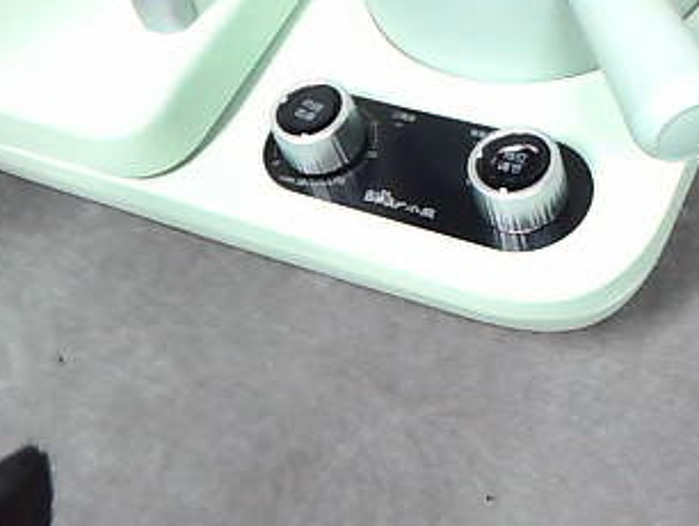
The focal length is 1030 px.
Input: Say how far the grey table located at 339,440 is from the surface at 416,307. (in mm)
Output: 63
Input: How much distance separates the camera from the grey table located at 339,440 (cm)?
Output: 39.7
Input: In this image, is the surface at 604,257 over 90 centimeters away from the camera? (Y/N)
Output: N
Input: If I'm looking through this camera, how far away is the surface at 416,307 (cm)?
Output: 41.9
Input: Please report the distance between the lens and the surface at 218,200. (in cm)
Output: 40.6
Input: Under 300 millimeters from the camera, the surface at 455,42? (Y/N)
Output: N
